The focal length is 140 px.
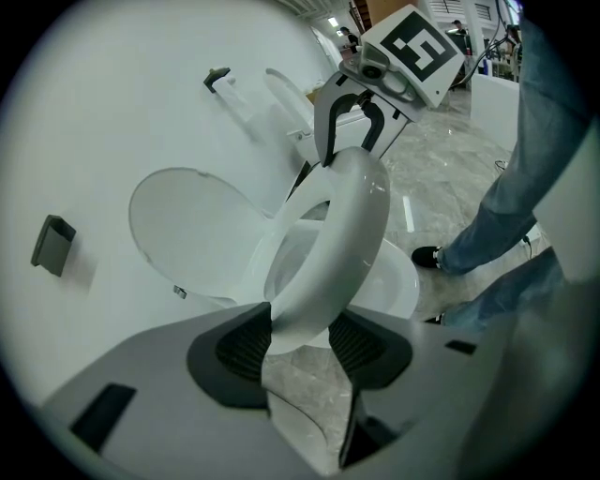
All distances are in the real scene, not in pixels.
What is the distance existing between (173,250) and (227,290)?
0.652 ft

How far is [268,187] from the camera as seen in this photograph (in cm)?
100.1

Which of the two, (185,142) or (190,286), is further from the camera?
(185,142)

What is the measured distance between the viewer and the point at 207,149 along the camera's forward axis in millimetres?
603

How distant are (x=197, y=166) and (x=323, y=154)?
735 mm

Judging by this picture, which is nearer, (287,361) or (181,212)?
(181,212)

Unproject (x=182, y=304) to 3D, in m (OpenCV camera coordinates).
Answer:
(-0.572, 0.327, 0.535)

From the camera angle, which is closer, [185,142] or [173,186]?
[173,186]

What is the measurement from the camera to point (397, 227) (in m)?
0.710

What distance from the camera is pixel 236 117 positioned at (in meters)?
0.708

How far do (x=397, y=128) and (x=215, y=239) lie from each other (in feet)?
1.617

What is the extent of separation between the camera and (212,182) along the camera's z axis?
39.6cm

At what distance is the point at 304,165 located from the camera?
1.385 metres

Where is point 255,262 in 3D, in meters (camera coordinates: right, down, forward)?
(-0.150, 0.086, 0.464)

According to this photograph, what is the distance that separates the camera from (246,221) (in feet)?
1.587

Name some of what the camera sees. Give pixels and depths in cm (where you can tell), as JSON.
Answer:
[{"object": "seat", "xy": [337, 234]}, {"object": "bowl", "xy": [395, 280], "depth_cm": 28.4}]

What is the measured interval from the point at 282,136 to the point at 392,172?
3.178 ft

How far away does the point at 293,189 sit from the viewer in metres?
1.252
